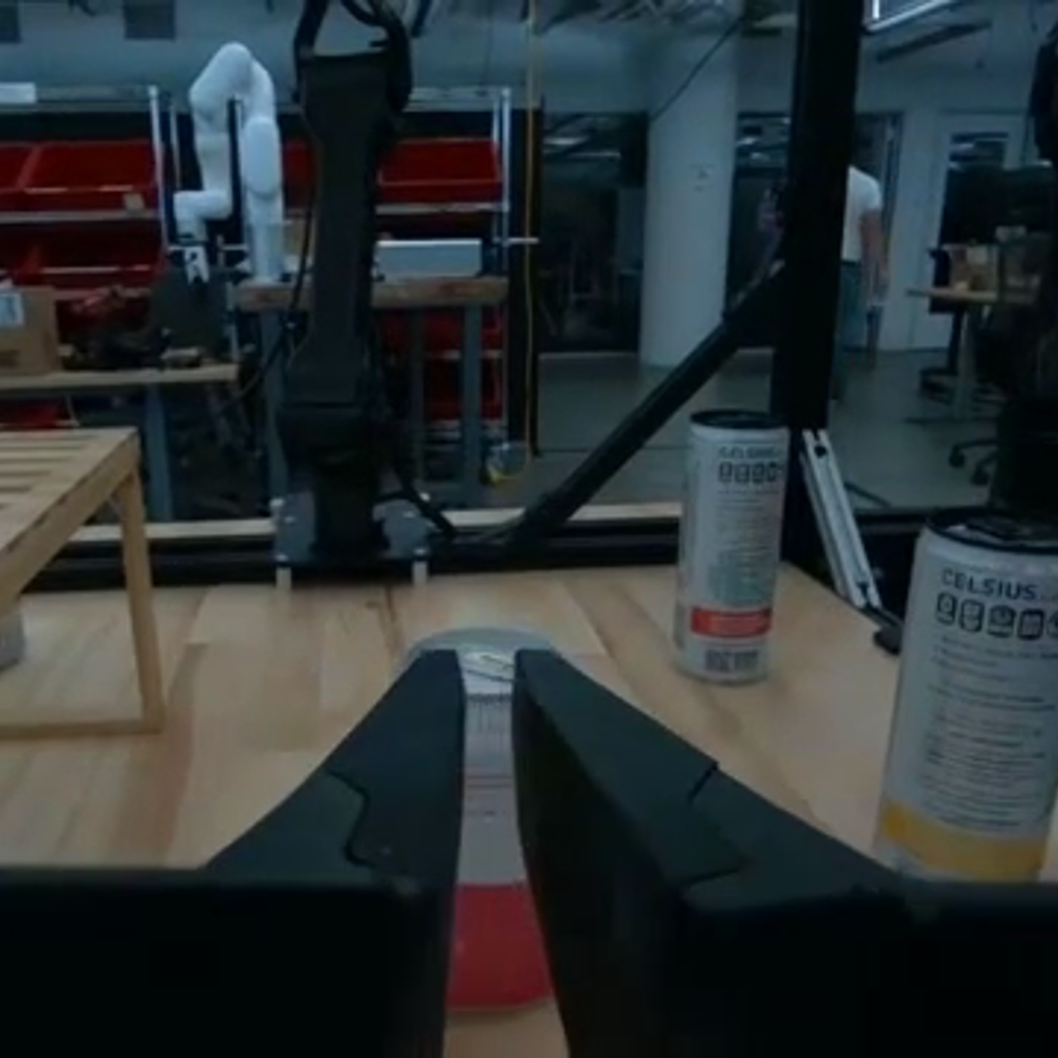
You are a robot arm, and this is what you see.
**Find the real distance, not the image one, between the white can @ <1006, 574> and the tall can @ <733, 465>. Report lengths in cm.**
Approximately 22.5 cm.

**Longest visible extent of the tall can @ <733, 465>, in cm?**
Approximately 16.1 cm.

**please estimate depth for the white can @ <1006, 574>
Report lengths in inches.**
Approximately 12.3 in.

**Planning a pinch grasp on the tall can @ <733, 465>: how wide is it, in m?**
Approximately 0.054 m.

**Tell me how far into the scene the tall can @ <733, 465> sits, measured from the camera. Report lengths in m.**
Approximately 0.531 m.

